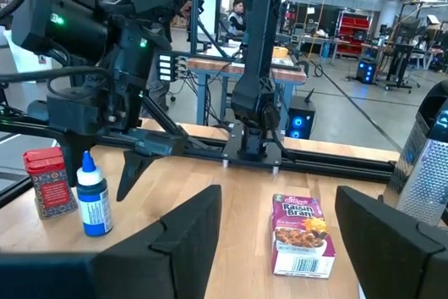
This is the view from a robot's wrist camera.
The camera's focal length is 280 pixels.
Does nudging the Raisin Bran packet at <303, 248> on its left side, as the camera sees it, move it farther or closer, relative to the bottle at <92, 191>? Farther
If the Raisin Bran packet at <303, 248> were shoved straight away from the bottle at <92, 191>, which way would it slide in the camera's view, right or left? Right
